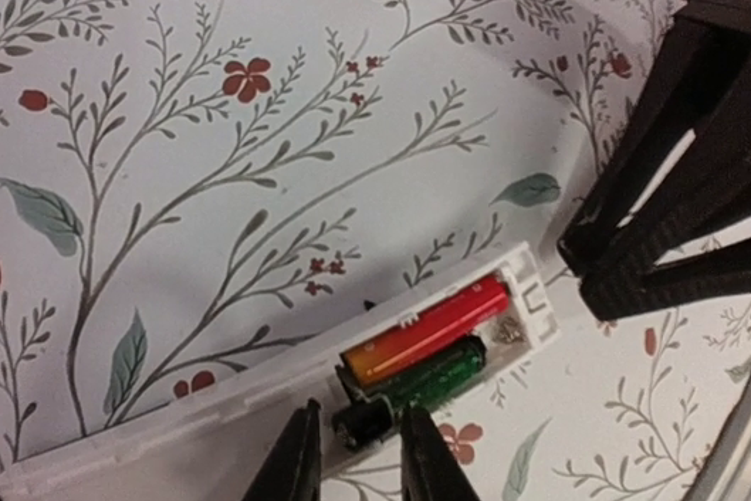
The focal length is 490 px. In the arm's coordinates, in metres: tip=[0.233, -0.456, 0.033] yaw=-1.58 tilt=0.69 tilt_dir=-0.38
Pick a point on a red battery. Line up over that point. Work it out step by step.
Red battery: pixel (453, 318)
Where the gripper would land: (361, 426)
Gap right in the picture ≈ 0.025 m
Gap up in the picture ≈ 0.021 m
Picture right, in the arm's axes = (cos(yaw), sin(yaw)) = (cos(-1.58), sin(-1.58)) = (-0.009, -1.000)
Picture up, in the arm's axes = (-sin(yaw), cos(yaw)) = (1.000, -0.009)
Move = gap right × picture right + gap up × picture up = 0.025 × (-0.009, -1.000) + 0.021 × (1.000, -0.009) = (0.021, -0.025) m
Goal = tip + move = (0.233, -0.456) + (0.021, -0.025) = (0.254, -0.481) m
Length of the move = √(0.021² + (-0.025)²) = 0.033 m
Lined up before the move (within 0.02 m)? 0.033 ≥ 0.02, so no
